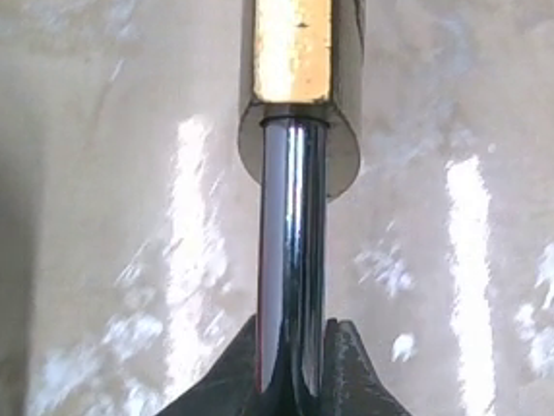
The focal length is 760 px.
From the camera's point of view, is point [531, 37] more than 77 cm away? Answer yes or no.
no

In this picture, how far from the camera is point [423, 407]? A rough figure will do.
28 cm

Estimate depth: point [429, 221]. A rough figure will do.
31 cm

